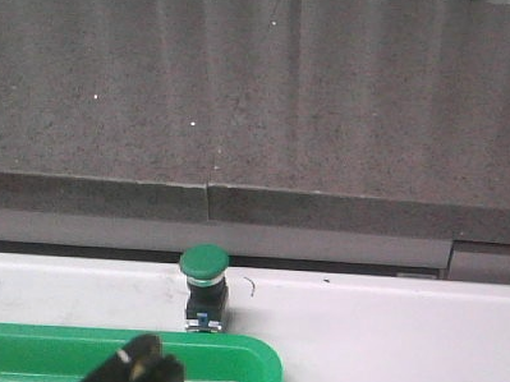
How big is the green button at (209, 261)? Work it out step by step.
True size: about 3.6 cm
Opposite edges: (180, 261), (228, 261)
Size in the image = 228 - 180 = 48 px
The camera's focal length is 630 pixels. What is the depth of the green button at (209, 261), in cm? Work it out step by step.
Depth = focal length * true size / size in the image = 630 * 3.6 / 48 = 47.2 cm
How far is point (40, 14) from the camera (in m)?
0.834
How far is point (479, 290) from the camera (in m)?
0.603
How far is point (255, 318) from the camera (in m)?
0.550
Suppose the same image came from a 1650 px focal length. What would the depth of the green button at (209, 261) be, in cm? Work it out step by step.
Depth = focal length * true size / size in the image = 1650 * 3.6 / 48 = 123.8 cm
